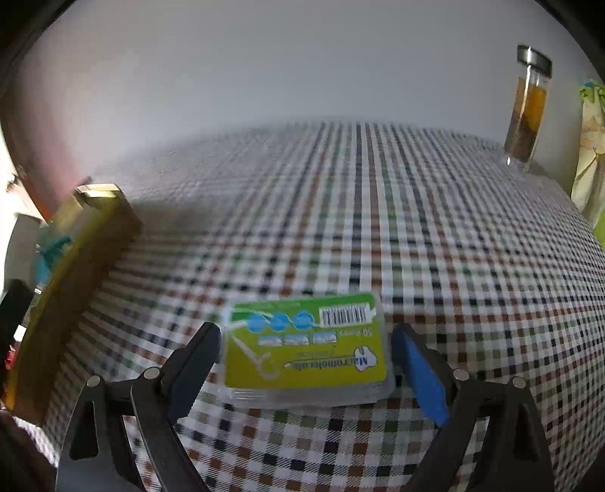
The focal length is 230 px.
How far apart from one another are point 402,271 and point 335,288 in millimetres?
45

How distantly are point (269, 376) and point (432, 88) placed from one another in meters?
0.42

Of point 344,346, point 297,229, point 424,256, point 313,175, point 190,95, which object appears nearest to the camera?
point 344,346

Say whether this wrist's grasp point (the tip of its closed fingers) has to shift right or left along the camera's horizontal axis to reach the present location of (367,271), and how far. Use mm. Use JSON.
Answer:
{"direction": "right", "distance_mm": 39}

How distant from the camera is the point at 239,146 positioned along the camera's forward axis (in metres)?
0.30

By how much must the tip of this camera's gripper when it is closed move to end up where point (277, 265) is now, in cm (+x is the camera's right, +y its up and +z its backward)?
(-1.9, 3.3, -2.5)

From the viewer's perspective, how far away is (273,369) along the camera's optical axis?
0.291 ft

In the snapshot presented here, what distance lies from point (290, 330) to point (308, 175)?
0.557 ft

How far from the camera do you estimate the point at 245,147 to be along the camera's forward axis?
292mm

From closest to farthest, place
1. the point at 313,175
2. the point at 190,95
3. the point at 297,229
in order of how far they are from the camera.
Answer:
the point at 297,229, the point at 313,175, the point at 190,95

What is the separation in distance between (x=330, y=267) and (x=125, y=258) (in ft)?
0.64

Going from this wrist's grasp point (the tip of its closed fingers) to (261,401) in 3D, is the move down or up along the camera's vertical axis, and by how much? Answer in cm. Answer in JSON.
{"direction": "down", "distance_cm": 2.6}

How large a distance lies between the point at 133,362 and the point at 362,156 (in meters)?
0.29

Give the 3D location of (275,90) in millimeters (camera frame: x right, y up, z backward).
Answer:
(-47, 271, -297)

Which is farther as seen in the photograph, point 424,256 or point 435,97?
point 435,97

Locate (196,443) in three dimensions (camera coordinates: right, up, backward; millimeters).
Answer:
(-57, -97, -83)

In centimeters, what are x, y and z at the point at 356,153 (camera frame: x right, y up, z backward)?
(6.1, 12.6, -24.9)

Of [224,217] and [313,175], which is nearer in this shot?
[224,217]

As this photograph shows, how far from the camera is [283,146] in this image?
0.28 meters

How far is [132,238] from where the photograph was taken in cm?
18.9

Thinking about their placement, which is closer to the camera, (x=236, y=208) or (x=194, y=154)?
(x=236, y=208)

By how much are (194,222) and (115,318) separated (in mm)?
113

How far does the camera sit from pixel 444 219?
16.8 centimetres

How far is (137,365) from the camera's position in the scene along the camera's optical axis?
11.2 cm

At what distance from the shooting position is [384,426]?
0.281 ft

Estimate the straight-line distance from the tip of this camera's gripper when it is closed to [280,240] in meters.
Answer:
0.07

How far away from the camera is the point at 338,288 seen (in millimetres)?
138
